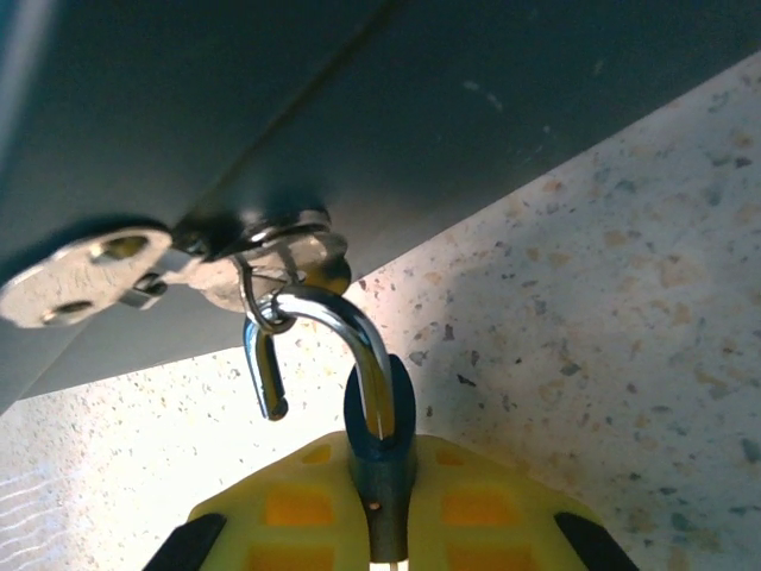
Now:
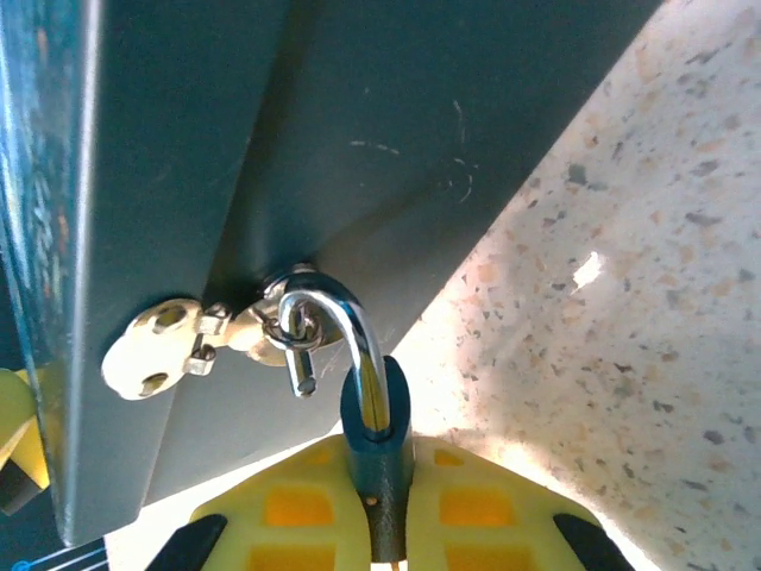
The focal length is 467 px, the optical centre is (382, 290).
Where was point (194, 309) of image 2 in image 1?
moved
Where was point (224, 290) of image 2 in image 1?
moved
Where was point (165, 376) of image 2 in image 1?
moved
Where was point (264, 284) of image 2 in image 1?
moved
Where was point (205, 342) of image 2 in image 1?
moved
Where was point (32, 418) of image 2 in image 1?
out of view
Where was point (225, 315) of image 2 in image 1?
moved
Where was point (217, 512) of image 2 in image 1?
on the gripper
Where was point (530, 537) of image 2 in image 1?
on the gripper
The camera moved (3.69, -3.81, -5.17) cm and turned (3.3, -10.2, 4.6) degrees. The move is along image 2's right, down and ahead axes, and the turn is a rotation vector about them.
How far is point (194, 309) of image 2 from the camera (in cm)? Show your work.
Same point in image 1: it moved, so can't triangulate
Depth ≈ 6.9 cm
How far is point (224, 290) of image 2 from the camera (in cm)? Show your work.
Same point in image 1: it moved, so can't triangulate
Depth ≈ 7.2 cm
